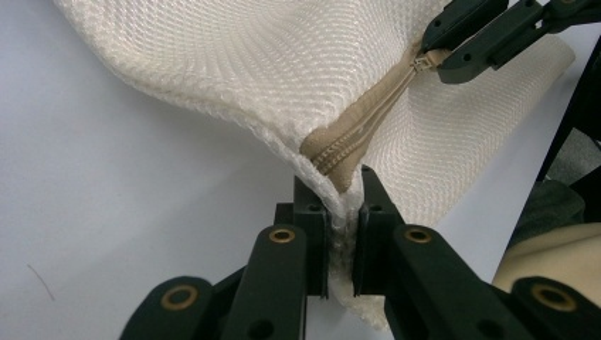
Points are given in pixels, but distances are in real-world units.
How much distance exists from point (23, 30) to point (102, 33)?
0.055 m

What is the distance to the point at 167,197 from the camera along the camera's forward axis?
0.110 m

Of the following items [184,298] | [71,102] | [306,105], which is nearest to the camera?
[184,298]

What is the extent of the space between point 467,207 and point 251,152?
10.7cm

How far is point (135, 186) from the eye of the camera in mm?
109

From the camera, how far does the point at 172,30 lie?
0.404ft

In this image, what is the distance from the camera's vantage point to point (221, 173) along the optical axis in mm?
120

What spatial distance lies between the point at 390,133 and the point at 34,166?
134mm

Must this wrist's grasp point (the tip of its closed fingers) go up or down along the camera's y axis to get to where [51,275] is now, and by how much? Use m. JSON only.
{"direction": "down", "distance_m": 0.024}

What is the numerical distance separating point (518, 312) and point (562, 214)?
0.810 feet

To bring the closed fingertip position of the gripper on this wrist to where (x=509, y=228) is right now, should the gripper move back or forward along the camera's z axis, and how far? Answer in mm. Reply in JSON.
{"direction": "forward", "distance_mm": 38}

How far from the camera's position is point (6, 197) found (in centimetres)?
9.6

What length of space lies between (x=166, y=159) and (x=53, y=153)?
0.120ft

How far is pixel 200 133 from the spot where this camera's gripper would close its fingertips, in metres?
0.056

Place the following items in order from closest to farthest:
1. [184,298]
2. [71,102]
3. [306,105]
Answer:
[184,298], [306,105], [71,102]

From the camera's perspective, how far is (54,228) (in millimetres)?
96

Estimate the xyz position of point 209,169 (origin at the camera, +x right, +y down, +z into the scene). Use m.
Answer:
(-0.036, 0.000, 0.120)

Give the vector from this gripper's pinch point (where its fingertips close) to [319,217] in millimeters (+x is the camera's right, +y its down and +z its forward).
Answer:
(-5, 4, -41)

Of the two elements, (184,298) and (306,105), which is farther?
(306,105)

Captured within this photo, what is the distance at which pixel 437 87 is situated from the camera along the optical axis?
0.163 metres

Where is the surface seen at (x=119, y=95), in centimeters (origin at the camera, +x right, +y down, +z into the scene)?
(-7.3, -3.0, 12.3)

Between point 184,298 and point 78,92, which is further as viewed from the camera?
point 78,92

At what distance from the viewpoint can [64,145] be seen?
0.355 feet

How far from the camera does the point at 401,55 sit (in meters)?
0.129

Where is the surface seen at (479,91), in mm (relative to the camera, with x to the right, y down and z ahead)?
(102, -45, 173)

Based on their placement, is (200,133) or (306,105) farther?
(200,133)

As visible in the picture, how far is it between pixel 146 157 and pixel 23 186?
37 mm
